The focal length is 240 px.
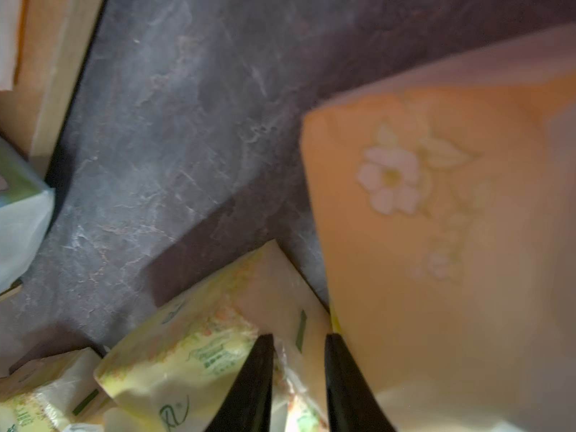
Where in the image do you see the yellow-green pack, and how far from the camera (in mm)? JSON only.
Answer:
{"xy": [186, 355], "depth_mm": 103}

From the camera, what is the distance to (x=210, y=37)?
0.343 feet

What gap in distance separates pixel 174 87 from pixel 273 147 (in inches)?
2.17

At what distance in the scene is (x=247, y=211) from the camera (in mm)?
133

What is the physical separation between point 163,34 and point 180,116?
0.106ft

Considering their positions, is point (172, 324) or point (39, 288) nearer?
point (172, 324)

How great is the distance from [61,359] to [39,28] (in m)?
0.267

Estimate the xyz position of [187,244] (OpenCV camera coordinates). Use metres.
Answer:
(-0.063, 0.017, 0.155)

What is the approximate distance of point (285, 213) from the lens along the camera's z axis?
0.126 meters

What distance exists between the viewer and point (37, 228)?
0.482 feet

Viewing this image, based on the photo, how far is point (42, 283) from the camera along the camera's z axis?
22.8cm

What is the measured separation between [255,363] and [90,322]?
0.231m

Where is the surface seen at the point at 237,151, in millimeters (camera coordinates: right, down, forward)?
(-25, -30, 121)

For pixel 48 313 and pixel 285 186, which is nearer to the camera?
pixel 285 186

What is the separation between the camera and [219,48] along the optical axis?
10.5cm

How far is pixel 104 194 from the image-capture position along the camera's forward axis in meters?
0.160

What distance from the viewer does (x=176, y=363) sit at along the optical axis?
105 mm

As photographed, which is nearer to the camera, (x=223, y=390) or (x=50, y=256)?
(x=223, y=390)
